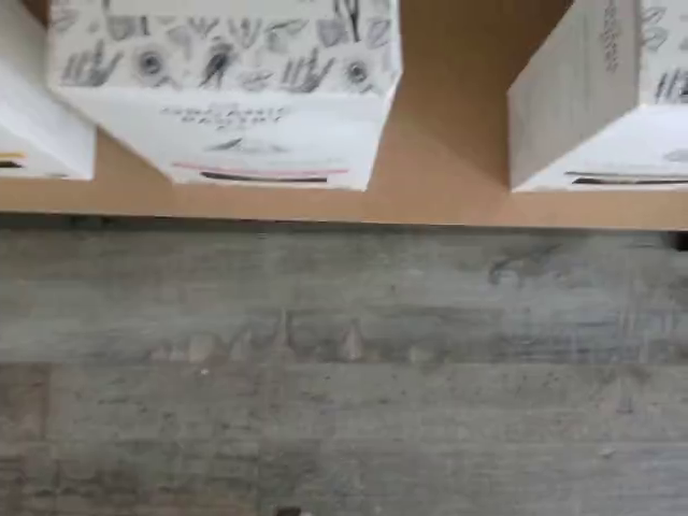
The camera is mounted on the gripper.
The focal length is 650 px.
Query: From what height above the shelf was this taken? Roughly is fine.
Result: 16 inches
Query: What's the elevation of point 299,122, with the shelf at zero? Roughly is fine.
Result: 6 inches
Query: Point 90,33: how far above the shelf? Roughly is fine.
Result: 7 inches
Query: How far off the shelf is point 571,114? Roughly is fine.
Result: 5 inches
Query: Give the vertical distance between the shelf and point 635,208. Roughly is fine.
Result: 0 inches
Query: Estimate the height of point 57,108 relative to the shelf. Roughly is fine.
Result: 2 inches
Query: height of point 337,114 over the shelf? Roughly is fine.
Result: 6 inches
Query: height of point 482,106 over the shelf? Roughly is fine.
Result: 0 inches
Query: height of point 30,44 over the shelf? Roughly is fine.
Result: 4 inches
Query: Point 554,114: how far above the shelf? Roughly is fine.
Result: 4 inches
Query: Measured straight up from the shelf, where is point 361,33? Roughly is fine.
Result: 7 inches
